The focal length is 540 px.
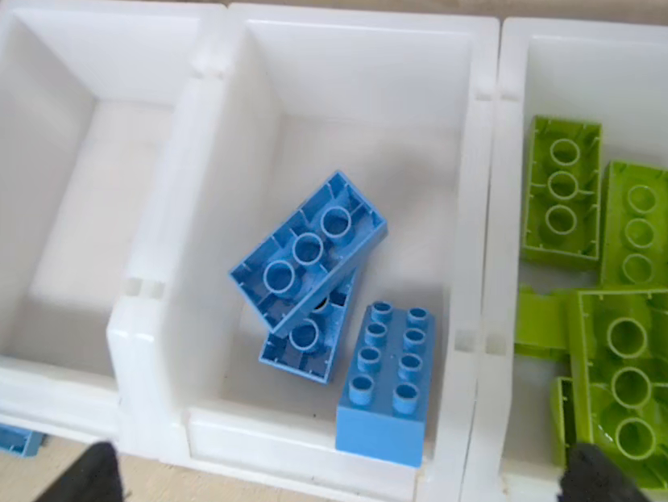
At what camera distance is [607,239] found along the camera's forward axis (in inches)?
9.60

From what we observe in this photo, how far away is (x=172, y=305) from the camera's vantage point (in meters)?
0.206

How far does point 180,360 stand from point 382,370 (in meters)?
0.078

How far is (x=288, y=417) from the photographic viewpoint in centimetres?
22.7

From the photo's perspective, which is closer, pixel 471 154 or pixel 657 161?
pixel 471 154

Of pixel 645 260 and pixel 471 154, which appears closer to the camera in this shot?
pixel 471 154

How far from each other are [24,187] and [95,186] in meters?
0.037

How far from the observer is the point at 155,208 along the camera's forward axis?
214 millimetres

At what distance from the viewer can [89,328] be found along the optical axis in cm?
28.9

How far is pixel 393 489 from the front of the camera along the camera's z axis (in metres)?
0.215

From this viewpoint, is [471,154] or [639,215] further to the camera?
[639,215]

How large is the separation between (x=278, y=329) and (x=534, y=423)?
0.117m

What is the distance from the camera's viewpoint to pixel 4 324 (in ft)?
0.945

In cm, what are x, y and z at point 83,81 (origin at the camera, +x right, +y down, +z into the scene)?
(-14.4, -9.3, 30.7)

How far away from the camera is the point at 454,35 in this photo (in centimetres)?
21.5

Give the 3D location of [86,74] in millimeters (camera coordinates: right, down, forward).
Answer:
(-139, -94, 299)

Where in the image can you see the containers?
[487,238]

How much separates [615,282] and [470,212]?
0.094 meters
